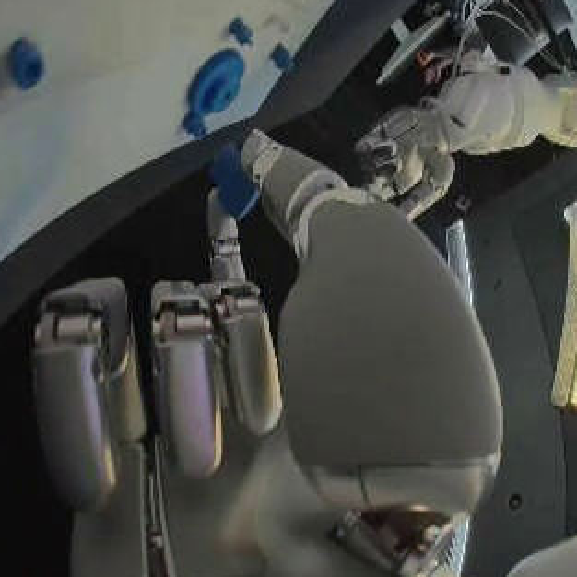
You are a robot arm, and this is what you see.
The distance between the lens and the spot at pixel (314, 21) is 226 mm.
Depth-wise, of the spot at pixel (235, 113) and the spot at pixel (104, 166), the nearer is the spot at pixel (104, 166).
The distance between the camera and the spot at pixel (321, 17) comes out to 228 mm.
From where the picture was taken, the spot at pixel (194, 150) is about 288 mm away.
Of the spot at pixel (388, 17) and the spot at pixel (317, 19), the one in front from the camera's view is the spot at pixel (317, 19).
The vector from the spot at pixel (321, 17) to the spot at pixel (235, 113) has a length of 150 mm.
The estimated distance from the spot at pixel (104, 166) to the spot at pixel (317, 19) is 271 mm.
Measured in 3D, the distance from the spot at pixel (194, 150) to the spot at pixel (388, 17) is 487 mm.
